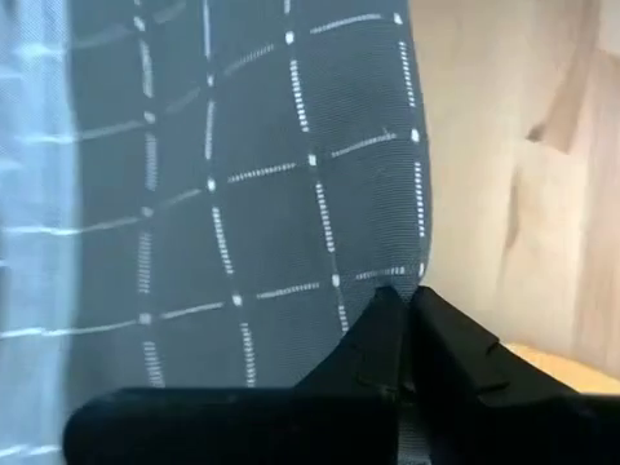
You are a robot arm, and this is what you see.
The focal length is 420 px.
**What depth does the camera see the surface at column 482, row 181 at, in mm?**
200mm

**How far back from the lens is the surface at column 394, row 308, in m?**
0.09m

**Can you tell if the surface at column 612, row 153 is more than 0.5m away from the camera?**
no

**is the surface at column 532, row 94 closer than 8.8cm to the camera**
no

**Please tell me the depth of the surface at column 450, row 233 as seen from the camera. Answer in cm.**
19cm

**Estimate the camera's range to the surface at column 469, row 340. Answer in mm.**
71mm

